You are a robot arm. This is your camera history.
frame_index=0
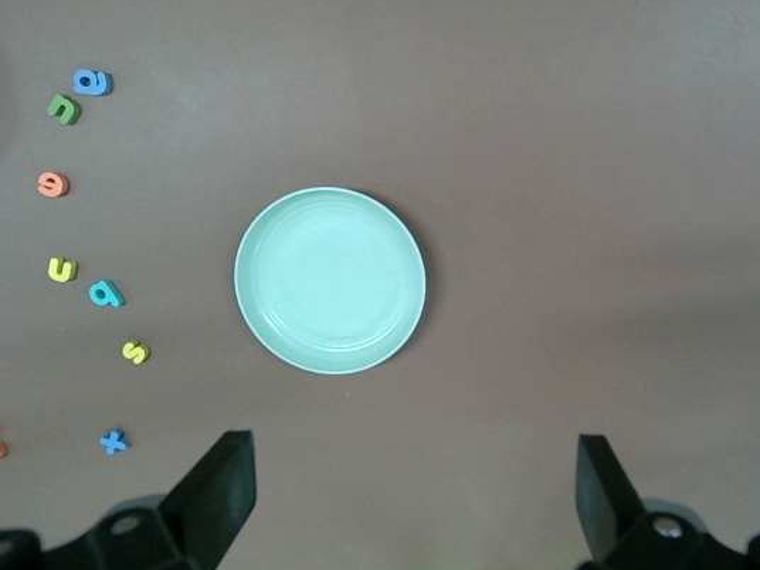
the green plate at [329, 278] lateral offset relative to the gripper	Left 121mm
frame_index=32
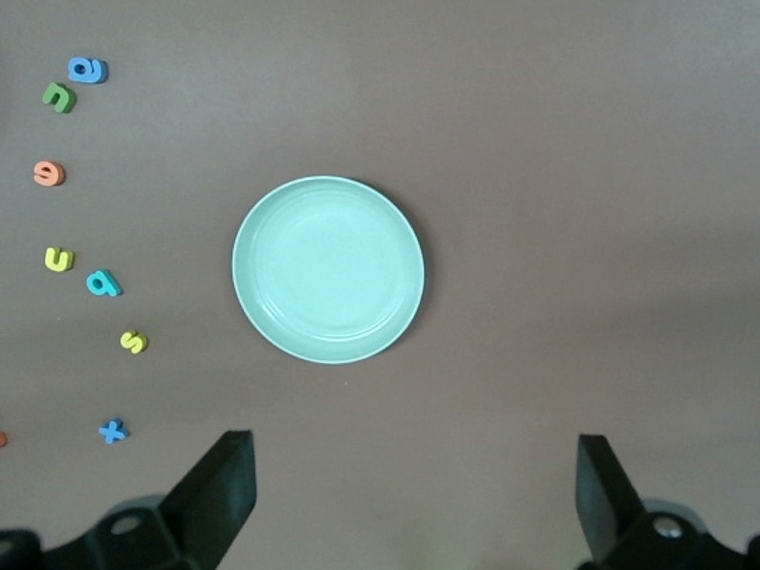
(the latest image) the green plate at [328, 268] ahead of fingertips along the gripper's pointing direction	421mm
